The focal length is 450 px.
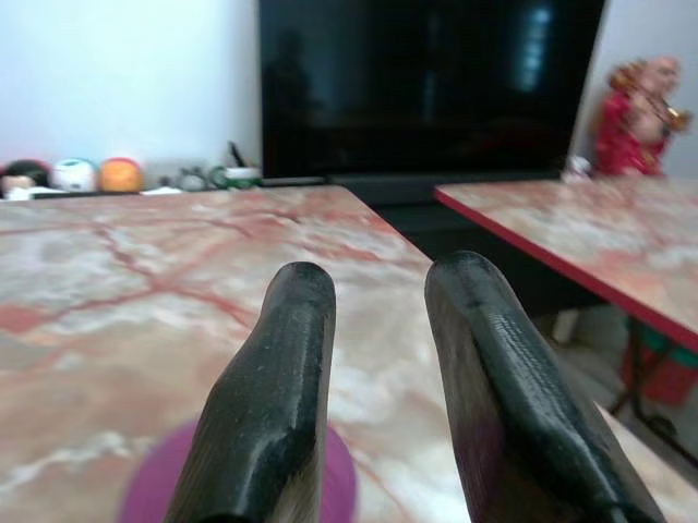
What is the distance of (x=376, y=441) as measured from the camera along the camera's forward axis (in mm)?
262

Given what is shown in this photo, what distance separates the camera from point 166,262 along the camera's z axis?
0.472 metres

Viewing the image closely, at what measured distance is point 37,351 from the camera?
0.322 metres

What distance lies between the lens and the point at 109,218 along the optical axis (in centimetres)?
58.5

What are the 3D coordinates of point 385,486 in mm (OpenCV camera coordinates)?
(16, 124, 235)

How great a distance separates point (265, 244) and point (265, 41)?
0.700m

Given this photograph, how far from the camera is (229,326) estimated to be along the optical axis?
0.365m

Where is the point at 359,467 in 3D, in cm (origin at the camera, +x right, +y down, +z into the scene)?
(0.2, 11.9, 24.5)

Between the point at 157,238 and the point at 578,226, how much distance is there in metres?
0.618

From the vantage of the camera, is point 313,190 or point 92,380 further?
point 313,190

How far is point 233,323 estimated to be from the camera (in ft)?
1.211

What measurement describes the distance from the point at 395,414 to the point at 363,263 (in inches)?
9.20

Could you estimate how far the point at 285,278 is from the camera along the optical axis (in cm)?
9.2

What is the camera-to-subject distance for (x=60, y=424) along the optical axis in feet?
0.856

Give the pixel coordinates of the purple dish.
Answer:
[147,490]

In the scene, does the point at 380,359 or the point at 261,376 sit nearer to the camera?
the point at 261,376

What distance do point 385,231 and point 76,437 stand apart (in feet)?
1.379

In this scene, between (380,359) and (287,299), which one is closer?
(287,299)
